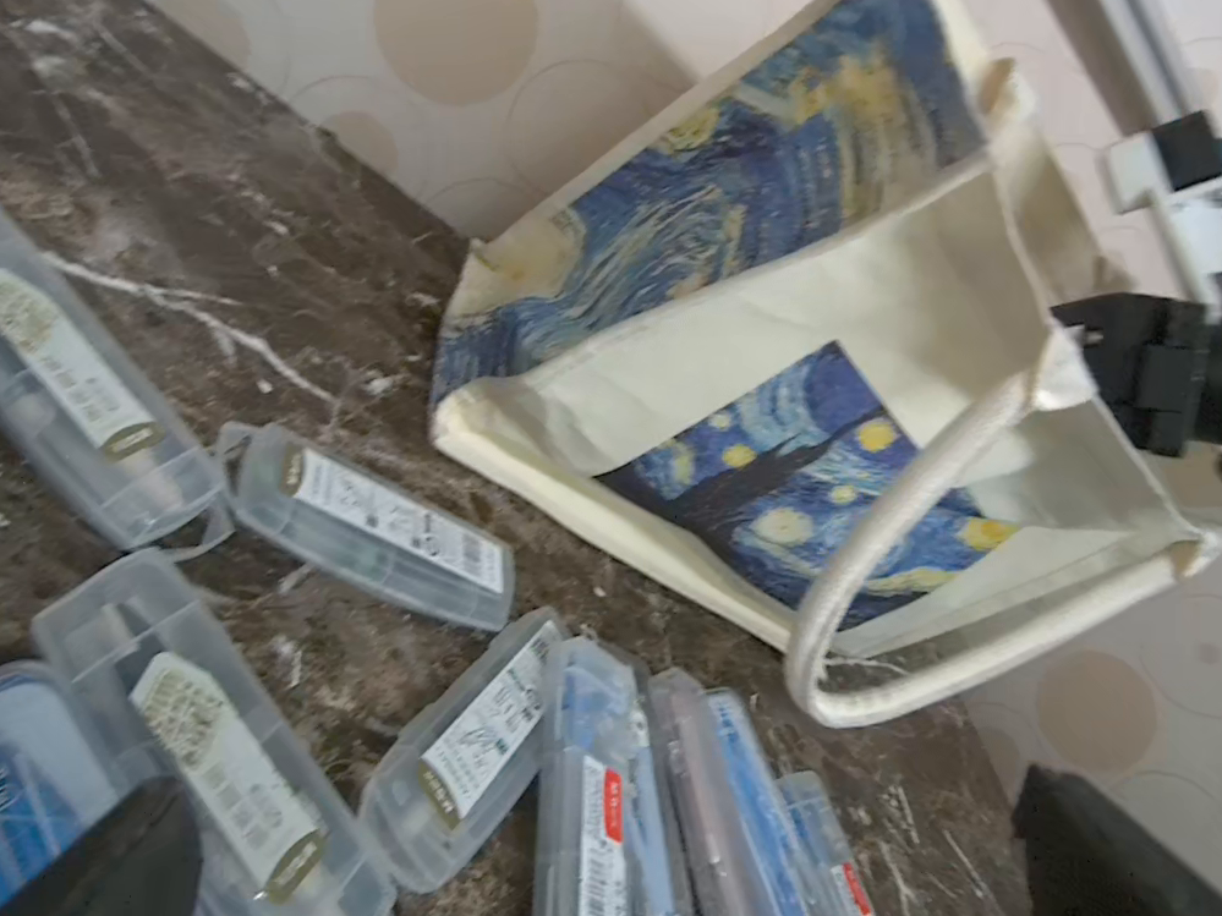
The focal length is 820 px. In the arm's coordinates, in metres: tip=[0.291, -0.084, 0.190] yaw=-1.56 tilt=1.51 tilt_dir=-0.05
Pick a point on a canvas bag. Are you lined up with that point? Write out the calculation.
Canvas bag: at (756, 361)
Spot straight below the gripper: below the picture
Error right in the picture ≈ 0.114 m
Error up in the picture ≈ 0.246 m
Picture right, in the arm's axes = (cos(yaw), sin(yaw)) = (cos(-1.56), sin(-1.56)) = (0.011, -1.000)
Picture up, in the arm's axes = (-sin(yaw), cos(yaw)) = (1.000, 0.011)
Move = error right × picture right + error up × picture up = 0.114 × (0.011, -1.000) + 0.246 × (1.000, 0.011) = (0.247, -0.111) m
Goal = tip + move = (0.291, -0.084) + (0.247, -0.111) = (0.538, -0.195) m
Distance to move = √(0.247² + (-0.111)²) = 0.271 m
Lined up (within 0.02 m)? 0.271 ≥ 0.02, so no
